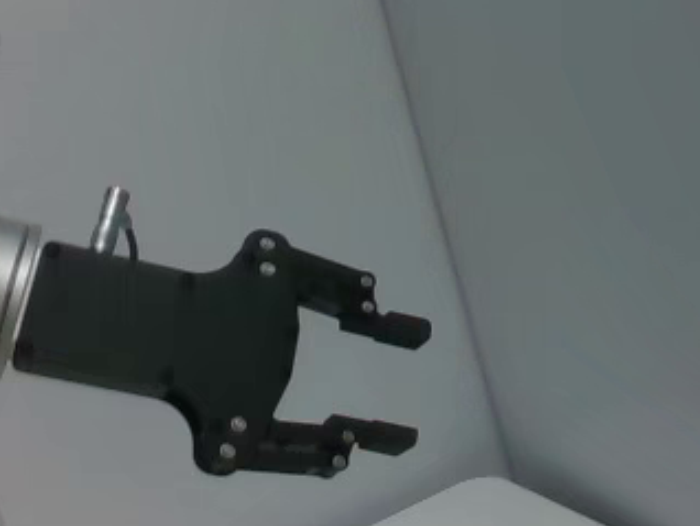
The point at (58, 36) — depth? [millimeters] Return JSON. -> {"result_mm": 882}
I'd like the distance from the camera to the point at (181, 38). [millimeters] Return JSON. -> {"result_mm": 914}
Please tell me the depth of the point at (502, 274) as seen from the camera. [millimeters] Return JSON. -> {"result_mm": 925}
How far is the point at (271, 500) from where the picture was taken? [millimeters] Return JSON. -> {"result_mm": 980}
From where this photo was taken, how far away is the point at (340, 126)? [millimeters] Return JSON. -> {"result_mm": 966}
